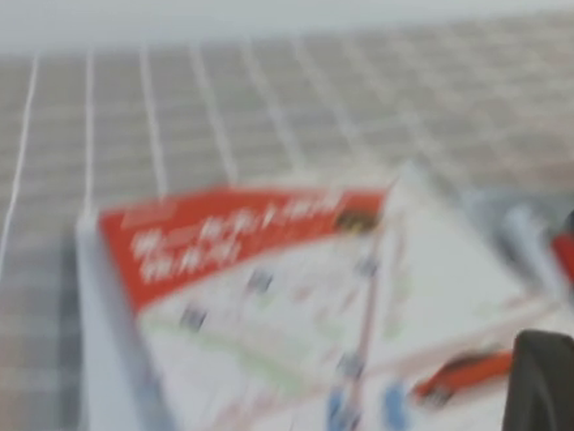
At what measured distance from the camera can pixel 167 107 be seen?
62.2 centimetres

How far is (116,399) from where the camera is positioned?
0.33 meters

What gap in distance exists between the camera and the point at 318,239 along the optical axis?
408 millimetres

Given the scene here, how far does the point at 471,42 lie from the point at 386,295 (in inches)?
16.40

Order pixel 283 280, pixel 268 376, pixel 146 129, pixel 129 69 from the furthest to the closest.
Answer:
pixel 129 69 → pixel 146 129 → pixel 283 280 → pixel 268 376

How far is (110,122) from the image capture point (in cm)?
60.4

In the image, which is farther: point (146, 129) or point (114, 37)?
point (114, 37)

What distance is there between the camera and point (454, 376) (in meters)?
0.32

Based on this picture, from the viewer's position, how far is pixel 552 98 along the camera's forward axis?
610 mm

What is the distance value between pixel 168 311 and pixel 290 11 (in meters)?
0.47

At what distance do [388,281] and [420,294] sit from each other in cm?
1.7

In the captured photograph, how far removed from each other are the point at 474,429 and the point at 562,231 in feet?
0.63

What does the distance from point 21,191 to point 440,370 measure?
0.32m

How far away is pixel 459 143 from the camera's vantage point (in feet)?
1.82

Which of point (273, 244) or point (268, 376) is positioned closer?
point (268, 376)

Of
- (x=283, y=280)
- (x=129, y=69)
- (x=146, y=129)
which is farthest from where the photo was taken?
(x=129, y=69)

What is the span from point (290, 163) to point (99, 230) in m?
0.16

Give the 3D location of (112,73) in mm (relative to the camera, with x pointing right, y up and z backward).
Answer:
(-151, 123, -686)

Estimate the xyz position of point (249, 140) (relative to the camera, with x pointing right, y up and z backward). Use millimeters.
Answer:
(-27, 54, -570)

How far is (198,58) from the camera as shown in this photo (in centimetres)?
70.8

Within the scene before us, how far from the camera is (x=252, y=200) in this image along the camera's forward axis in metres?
0.44

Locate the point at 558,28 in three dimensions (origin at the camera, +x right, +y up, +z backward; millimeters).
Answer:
(249, 172, -737)

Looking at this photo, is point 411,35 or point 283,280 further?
point 411,35
